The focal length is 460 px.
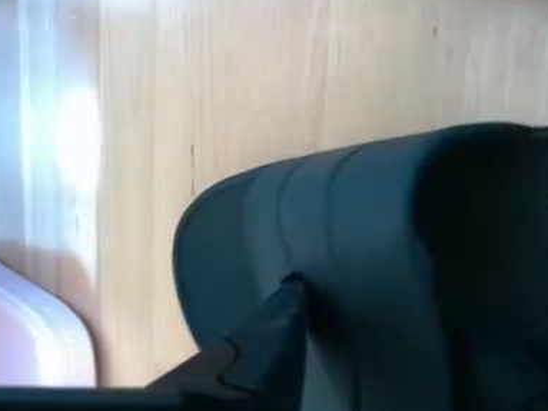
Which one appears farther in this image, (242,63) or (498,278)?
(242,63)

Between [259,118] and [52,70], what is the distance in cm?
16.0

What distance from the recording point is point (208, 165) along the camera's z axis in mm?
196

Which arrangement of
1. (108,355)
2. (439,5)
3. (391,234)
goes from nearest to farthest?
(391,234), (439,5), (108,355)

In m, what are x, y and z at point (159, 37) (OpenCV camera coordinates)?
(-0.050, -0.074, 0.213)

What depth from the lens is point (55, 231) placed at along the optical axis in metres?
0.281

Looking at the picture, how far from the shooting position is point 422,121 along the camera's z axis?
13.7cm

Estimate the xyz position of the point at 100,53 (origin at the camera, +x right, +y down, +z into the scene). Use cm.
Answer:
(-8.7, -7.6, 24.2)

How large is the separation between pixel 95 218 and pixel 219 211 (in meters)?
0.117

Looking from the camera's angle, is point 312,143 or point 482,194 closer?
point 482,194

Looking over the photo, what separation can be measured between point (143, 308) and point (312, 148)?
4.89 inches

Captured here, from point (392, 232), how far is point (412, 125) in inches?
2.26

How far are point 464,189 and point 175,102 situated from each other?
138 mm

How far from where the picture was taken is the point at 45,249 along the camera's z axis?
28.9cm

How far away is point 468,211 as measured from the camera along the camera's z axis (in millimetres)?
111

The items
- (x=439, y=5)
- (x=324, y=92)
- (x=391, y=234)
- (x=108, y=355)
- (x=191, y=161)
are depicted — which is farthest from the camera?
(x=108, y=355)

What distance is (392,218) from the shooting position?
9.4 cm

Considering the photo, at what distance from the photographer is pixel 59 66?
26.9 centimetres

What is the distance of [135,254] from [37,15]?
15.9 centimetres

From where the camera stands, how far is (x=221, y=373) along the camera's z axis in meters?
0.063

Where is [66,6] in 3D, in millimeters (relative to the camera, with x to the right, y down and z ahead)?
(-111, -107, 261)

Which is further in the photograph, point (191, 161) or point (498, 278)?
point (191, 161)

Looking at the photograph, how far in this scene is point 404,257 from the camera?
0.091m
